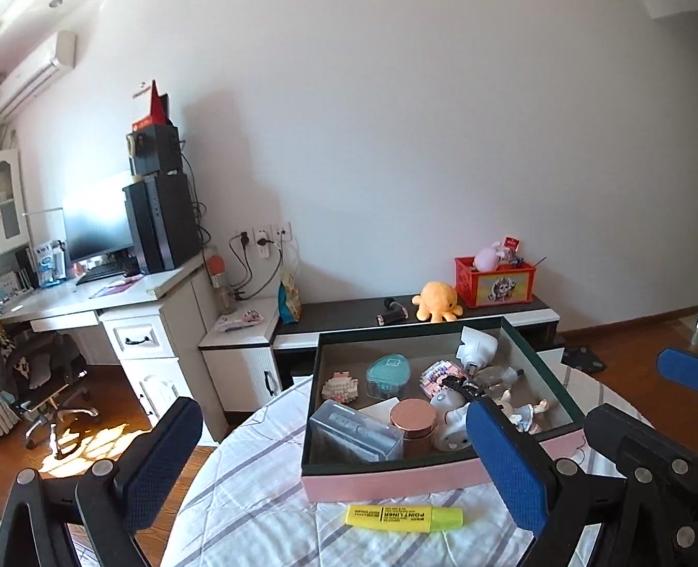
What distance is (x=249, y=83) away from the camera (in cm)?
115.0

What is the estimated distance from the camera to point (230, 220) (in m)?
1.337

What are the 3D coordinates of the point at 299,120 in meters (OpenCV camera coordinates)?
(-0.199, -0.696, 1.215)

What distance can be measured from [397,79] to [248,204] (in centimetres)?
86.1

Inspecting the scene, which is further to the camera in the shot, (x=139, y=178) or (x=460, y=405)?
(x=139, y=178)

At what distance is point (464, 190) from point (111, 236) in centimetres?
162.8

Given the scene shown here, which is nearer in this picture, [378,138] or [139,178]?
[139,178]

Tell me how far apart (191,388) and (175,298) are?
1.108 feet

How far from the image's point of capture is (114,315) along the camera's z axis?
88.7cm

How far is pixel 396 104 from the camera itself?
1.202 metres

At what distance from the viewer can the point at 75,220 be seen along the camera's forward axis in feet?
3.706

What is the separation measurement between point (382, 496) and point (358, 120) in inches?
51.95

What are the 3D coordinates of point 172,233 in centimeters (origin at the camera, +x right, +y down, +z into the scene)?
(-66.0, -20.1, 106.0)

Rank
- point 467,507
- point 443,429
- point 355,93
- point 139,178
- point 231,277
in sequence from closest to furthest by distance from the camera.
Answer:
1. point 467,507
2. point 443,429
3. point 139,178
4. point 355,93
5. point 231,277

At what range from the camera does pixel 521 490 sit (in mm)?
63

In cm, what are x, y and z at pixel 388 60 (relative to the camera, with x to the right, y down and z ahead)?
(18.5, -97.7, 113.5)

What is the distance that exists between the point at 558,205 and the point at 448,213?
2.078 feet

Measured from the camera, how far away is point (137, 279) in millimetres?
1025

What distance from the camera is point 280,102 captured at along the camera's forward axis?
1.186 meters

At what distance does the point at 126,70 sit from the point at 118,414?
6.062 ft

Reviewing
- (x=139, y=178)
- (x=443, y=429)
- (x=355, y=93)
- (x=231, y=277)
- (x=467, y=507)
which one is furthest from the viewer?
(x=231, y=277)

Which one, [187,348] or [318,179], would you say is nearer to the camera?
[187,348]

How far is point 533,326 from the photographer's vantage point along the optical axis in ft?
3.668
